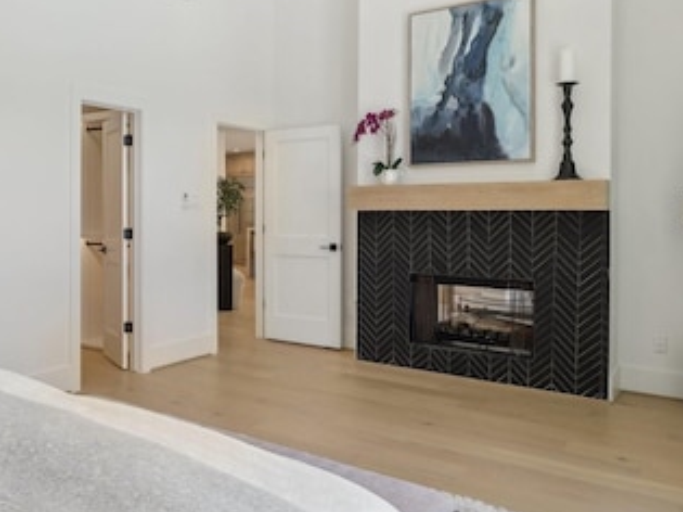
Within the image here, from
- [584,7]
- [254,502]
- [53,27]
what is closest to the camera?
[254,502]

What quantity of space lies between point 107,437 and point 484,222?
409cm

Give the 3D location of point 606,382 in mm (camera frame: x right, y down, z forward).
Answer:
(1670, 813, 4831)

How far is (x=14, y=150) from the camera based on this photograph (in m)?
3.76

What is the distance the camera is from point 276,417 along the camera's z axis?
397 centimetres

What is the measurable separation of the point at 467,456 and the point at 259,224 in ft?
10.4

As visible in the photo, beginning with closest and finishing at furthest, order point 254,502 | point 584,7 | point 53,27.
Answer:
point 254,502 < point 53,27 < point 584,7

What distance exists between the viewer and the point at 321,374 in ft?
16.7

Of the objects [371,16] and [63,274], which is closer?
[63,274]

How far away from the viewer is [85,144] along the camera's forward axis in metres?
5.57

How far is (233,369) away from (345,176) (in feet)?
6.51

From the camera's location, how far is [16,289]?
151 inches

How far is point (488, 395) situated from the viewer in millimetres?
4760

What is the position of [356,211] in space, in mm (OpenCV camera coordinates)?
(96, -382, 5615)

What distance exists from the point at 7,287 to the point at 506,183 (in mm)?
3464

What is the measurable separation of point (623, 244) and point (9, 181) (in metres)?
4.20

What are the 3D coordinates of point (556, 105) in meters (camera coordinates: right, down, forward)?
(1.43, -1.06, 4.88)

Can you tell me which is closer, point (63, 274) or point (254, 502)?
point (254, 502)

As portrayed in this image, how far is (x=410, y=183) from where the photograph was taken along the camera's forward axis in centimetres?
534

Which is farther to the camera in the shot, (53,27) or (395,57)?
(395,57)

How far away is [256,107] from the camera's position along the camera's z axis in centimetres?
591

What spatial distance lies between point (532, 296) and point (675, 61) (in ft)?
5.97

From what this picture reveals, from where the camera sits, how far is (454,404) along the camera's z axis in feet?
14.8
